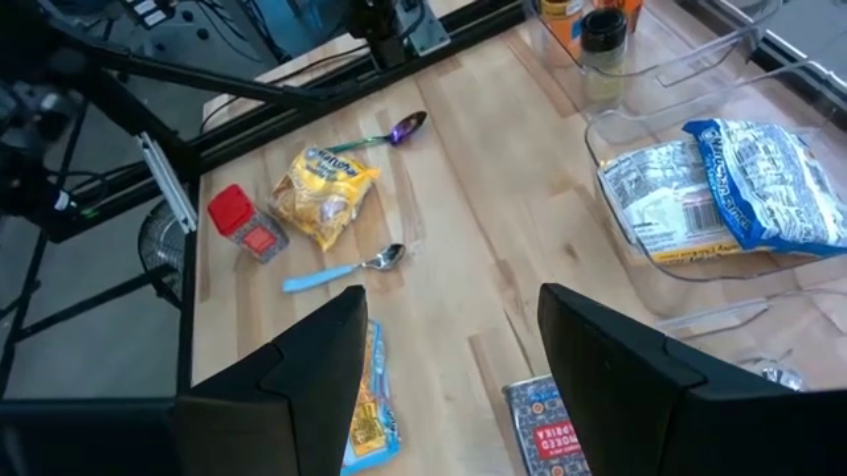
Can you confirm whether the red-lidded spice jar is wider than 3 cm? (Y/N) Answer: Y.
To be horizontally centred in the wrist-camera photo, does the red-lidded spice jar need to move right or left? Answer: Right.
